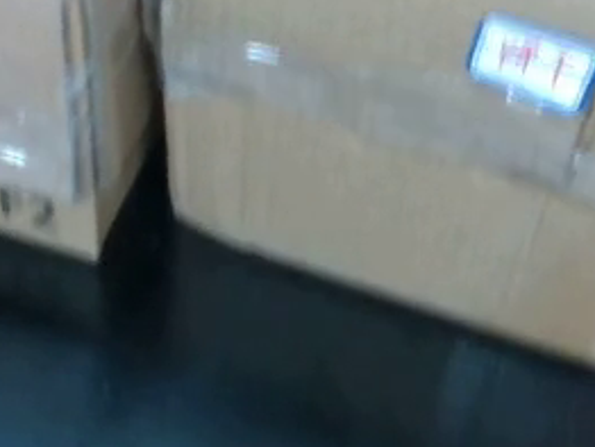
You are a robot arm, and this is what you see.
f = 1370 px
depth of the spot at (498,105) ... 0.456 m.
more distant: the spot at (334,78) or the spot at (375,273) ... The spot at (375,273).
the spot at (525,78)/the spot at (482,386) closer to camera ... The spot at (525,78).
the spot at (387,284) camera depth ... 0.558 m.
viewer distance to the spot at (434,257) ... 0.533 m.
point-to-point distance the spot at (334,78)–the spot at (387,284) ... 0.113 m.
